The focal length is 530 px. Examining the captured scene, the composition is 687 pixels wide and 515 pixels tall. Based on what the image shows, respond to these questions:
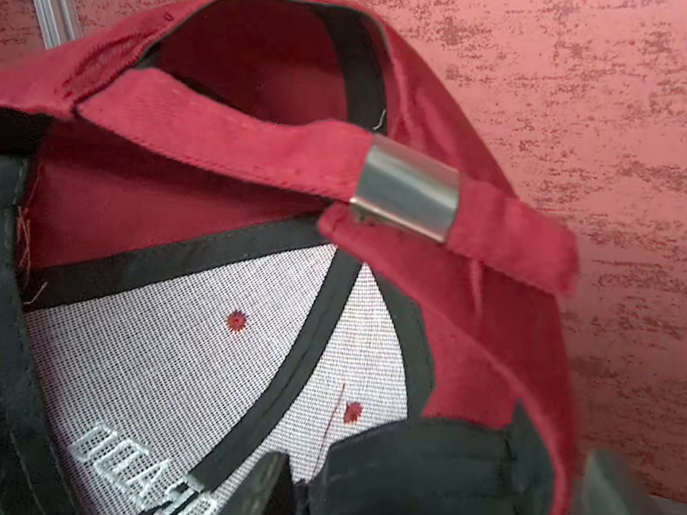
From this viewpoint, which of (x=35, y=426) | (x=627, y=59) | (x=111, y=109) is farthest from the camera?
(x=627, y=59)

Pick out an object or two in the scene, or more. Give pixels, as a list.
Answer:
- small metal buckle (410, 198)

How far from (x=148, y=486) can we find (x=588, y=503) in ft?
0.508

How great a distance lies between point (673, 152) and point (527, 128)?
123 millimetres

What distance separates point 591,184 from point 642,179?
0.043 m

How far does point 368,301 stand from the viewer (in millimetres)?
216

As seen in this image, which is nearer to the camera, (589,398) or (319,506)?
(319,506)

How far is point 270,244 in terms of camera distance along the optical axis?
23.5 centimetres

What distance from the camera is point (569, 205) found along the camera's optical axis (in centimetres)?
45.8

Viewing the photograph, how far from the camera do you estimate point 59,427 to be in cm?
20.6

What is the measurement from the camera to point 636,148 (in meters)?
0.404

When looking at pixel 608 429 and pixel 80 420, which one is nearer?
pixel 80 420

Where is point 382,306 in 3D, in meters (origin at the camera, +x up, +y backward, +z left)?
(-0.017, -0.213, -0.017)

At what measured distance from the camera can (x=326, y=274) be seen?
0.743ft

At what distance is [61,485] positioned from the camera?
19.7 centimetres

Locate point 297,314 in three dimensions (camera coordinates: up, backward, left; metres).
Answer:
(-0.020, -0.225, 0.016)

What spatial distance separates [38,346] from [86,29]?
66.0 cm

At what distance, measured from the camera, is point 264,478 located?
0.089 metres
